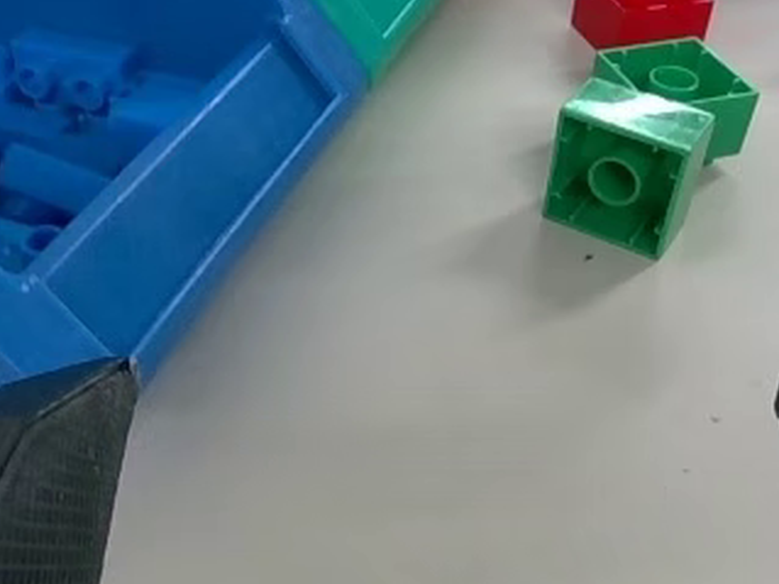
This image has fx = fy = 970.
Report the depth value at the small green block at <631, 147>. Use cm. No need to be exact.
About 22 centimetres
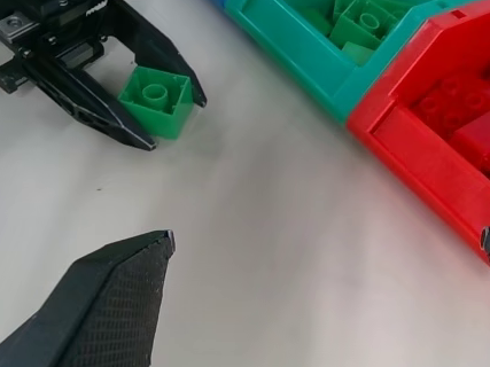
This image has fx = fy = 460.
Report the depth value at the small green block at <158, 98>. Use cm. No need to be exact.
About 24 centimetres
